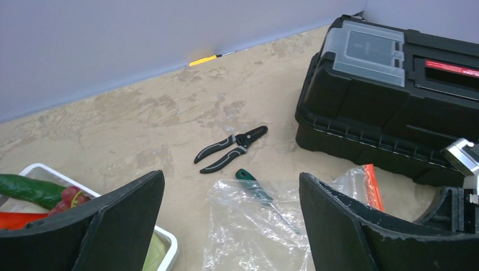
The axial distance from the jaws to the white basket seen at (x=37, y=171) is 14.4cm.
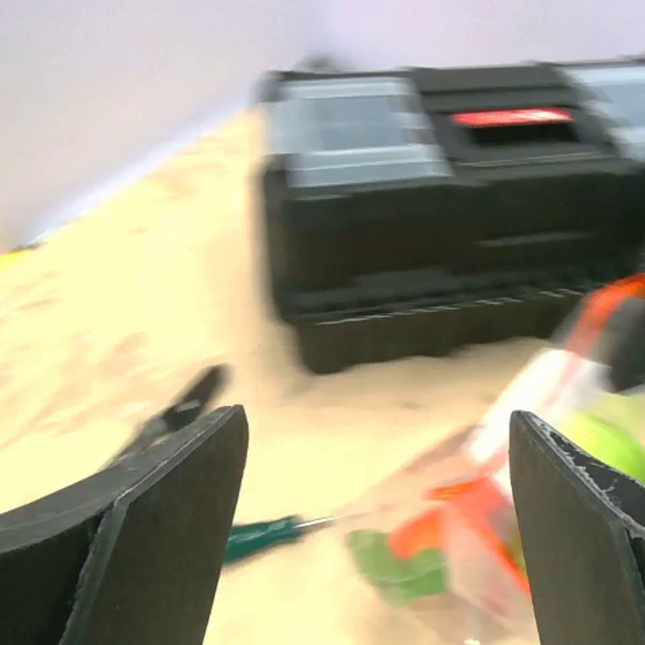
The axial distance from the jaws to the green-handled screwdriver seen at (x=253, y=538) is 8.7cm.
